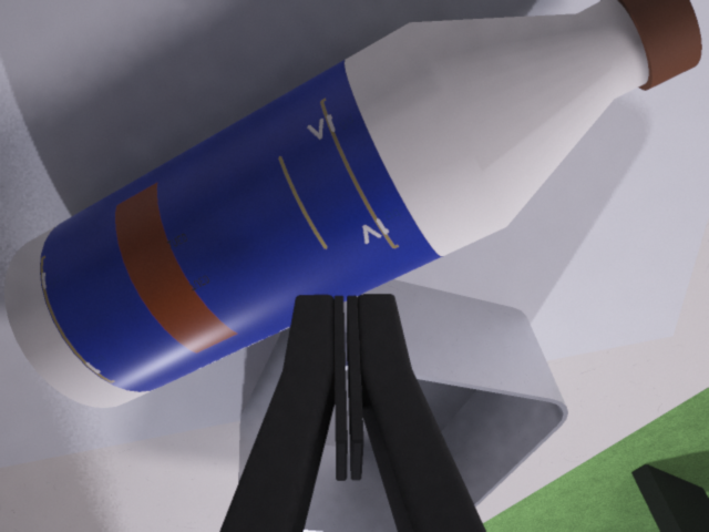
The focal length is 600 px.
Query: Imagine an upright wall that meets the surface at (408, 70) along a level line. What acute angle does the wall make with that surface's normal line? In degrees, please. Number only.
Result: 66
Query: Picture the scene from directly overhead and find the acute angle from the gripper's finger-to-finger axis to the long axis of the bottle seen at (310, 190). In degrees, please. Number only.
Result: 29
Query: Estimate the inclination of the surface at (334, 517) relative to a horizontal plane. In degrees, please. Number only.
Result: 90
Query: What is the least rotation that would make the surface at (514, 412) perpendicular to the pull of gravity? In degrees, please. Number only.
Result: 90
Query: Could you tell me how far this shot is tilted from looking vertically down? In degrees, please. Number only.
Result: 43
